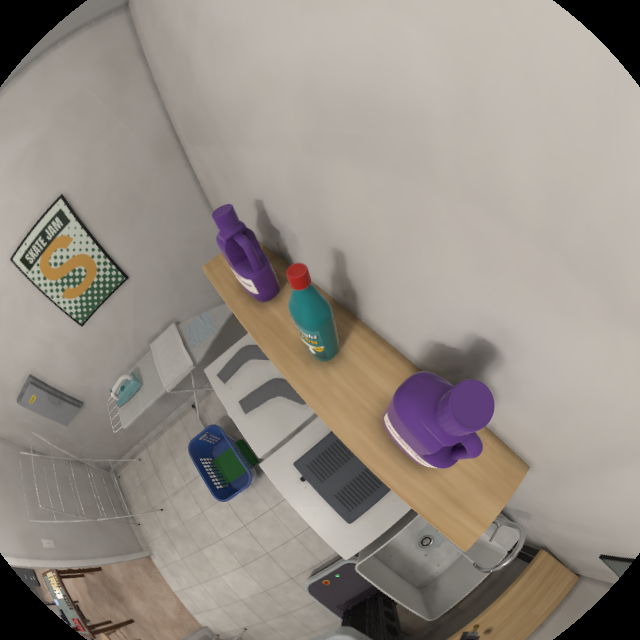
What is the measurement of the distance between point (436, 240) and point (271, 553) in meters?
2.216

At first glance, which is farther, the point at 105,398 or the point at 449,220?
the point at 105,398

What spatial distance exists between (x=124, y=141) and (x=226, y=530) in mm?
2677

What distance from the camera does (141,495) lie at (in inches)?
58.77

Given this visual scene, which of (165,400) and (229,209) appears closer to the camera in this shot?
(229,209)

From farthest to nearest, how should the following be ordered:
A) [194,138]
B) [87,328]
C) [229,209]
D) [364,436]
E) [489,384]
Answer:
[87,328] → [194,138] → [229,209] → [364,436] → [489,384]

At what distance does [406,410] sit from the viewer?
11.07 inches

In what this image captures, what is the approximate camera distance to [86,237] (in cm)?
71.7

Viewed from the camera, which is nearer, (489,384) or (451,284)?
(451,284)

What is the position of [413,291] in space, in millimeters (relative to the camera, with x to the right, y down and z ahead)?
(151, -46, 363)

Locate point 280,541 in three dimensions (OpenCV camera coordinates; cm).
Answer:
(-30.6, 171.8, 126.6)

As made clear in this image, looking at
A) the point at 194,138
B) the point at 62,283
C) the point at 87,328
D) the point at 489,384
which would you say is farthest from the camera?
the point at 87,328

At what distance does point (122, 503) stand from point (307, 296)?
3.054 m

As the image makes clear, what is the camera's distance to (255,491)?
5.002 feet

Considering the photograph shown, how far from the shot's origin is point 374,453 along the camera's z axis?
0.429 metres

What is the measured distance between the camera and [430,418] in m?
0.247

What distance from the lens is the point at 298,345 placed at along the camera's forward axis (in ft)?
1.955

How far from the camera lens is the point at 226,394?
3.714ft

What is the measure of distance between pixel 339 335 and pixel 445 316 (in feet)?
0.983

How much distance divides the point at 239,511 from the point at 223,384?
1260 mm

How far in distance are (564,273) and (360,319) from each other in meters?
0.490

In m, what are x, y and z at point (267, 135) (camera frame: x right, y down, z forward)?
(-0.101, -0.353, 0.354)

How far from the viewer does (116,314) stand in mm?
1074
